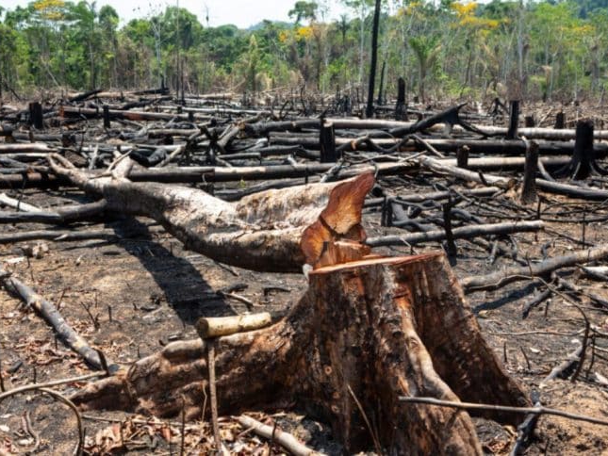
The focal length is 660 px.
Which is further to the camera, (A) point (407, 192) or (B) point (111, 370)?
(A) point (407, 192)

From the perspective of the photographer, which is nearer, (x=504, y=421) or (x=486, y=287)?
(x=504, y=421)

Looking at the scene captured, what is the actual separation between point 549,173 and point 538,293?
661 centimetres

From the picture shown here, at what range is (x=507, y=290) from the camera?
5498 millimetres

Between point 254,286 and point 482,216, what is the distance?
3.70 meters

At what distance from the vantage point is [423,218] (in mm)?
7883

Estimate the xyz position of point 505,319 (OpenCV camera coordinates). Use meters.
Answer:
(1.46, 0.66, 4.85)

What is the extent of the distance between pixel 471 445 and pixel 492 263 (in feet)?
13.2

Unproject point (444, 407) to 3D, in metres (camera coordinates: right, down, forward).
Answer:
(0.54, 0.69, 2.56)

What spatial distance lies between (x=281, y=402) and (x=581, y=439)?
137cm

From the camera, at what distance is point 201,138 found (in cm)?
1210

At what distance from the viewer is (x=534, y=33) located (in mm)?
63391

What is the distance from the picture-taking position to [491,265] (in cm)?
627

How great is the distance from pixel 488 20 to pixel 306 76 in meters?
42.5

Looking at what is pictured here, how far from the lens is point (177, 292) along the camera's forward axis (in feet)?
17.4

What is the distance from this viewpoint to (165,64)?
52.8 m

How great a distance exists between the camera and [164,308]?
493 centimetres

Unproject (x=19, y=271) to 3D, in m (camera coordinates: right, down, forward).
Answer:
(-2.59, 0.40, 5.90)

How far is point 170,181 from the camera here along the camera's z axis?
8.78m

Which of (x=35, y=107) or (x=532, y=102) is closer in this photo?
(x=35, y=107)

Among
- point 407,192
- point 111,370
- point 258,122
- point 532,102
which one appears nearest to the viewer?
point 111,370

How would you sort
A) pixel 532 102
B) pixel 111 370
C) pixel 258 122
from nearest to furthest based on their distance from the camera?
pixel 111 370, pixel 258 122, pixel 532 102

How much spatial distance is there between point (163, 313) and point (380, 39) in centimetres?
6032
